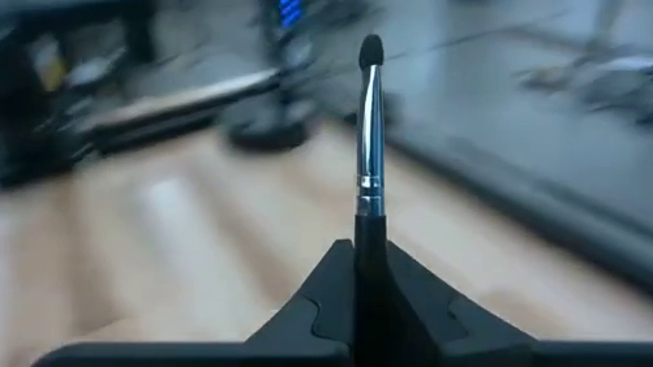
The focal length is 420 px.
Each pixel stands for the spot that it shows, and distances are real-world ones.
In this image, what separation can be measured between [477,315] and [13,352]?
34.7 cm

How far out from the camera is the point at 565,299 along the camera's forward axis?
0.31 metres

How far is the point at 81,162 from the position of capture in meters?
0.51

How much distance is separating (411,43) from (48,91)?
12.754 ft

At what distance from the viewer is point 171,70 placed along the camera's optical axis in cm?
348.9

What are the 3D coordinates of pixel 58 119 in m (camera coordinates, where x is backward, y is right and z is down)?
(-0.500, -0.322, -0.077)

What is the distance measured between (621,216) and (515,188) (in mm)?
1661

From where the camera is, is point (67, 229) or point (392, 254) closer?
point (392, 254)

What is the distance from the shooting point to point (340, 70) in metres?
3.38

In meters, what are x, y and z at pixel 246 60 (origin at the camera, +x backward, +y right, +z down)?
(-3.603, -0.679, -1.052)

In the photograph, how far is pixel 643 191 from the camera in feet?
6.09

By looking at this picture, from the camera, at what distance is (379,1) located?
5.16m

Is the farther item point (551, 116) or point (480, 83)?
point (480, 83)

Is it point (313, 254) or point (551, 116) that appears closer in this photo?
point (313, 254)

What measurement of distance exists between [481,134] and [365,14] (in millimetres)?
3106

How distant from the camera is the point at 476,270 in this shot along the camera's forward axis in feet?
1.12

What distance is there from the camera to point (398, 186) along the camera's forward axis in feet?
1.48

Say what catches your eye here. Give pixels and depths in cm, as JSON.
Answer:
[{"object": "slim makeup brush", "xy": [369, 141], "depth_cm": 10.0}]
